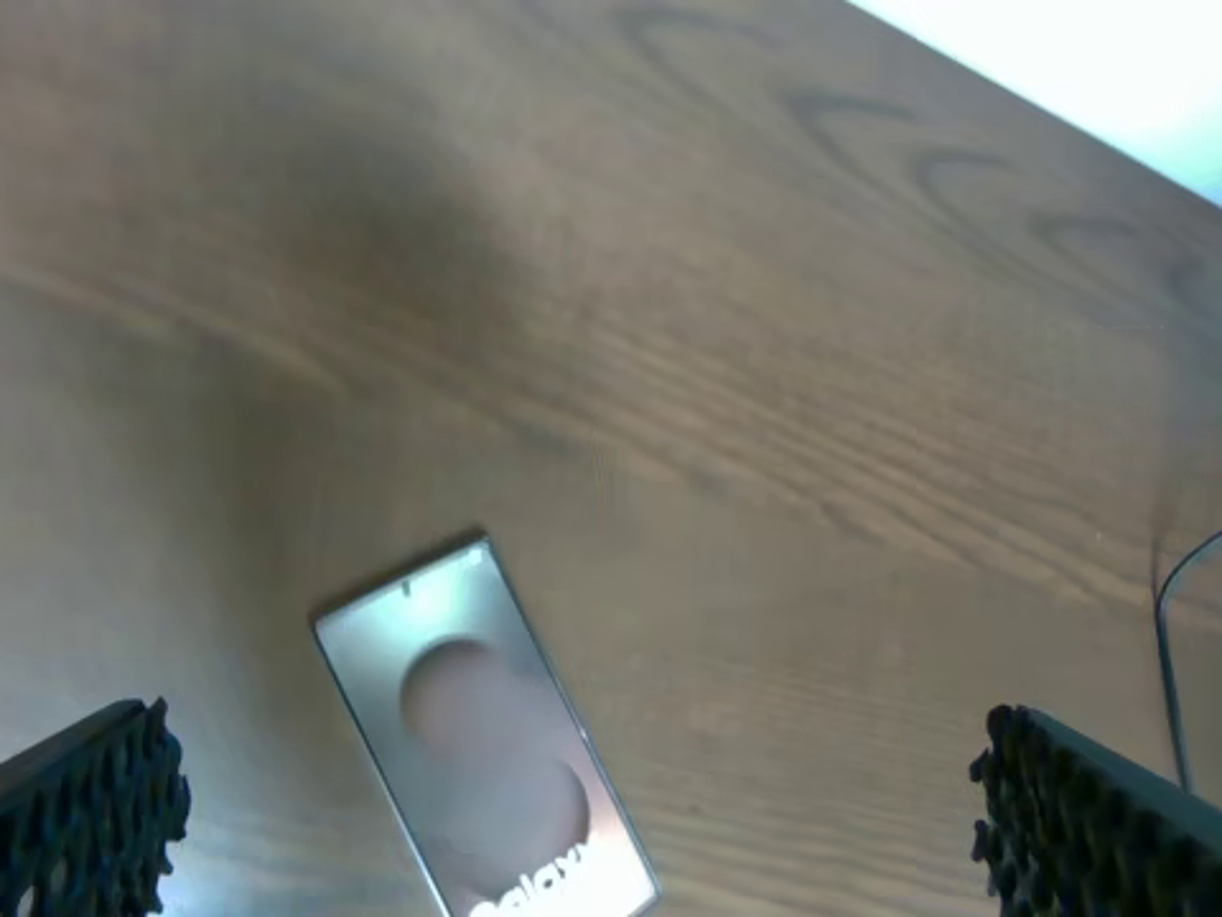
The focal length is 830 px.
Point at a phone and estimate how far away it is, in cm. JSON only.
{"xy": [515, 818], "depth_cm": 32.1}
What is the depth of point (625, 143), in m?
0.431
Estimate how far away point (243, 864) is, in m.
0.286
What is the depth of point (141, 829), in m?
0.088
